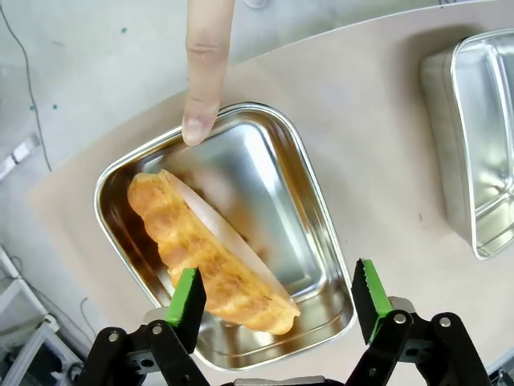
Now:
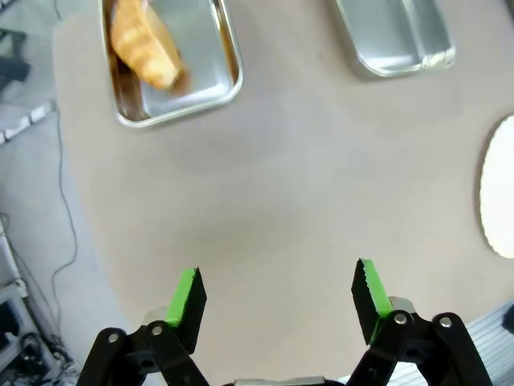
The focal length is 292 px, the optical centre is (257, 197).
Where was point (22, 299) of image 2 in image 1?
[55, 333]
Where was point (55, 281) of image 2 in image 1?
[84, 309]
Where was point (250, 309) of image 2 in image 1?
out of view
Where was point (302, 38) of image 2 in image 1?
[403, 198]
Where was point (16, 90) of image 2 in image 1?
out of view
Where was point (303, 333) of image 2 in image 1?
out of view
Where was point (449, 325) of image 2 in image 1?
on the gripper
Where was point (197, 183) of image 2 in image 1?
hidden
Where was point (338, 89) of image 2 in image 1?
[432, 247]
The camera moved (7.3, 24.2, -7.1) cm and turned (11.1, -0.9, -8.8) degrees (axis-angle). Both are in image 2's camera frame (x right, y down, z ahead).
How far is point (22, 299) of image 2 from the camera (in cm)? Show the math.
In image 1: (55, 333)
Lens distortion: too large to triangulate
Depth ≈ 117.9 cm
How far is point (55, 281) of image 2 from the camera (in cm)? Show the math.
In image 1: (84, 309)
Lens distortion: too large to triangulate
Depth ≈ 123.6 cm
